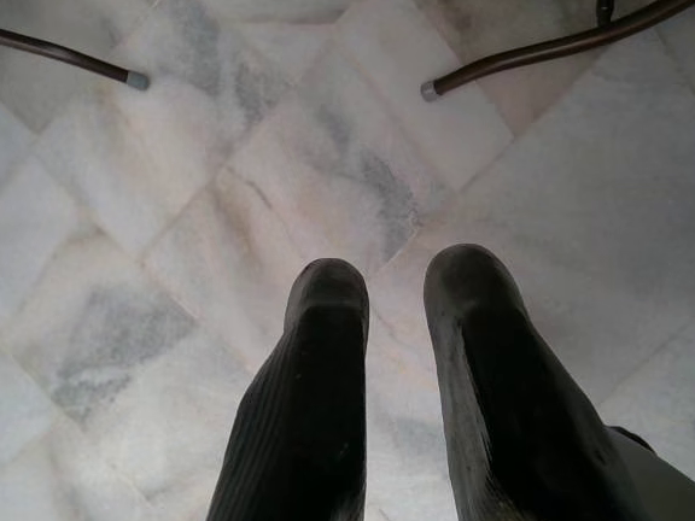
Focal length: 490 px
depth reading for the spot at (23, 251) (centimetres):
82
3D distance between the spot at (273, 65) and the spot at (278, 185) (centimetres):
18
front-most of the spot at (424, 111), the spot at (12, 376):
spot at (424, 111)
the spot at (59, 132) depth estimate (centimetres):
83
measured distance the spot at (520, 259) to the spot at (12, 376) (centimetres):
81
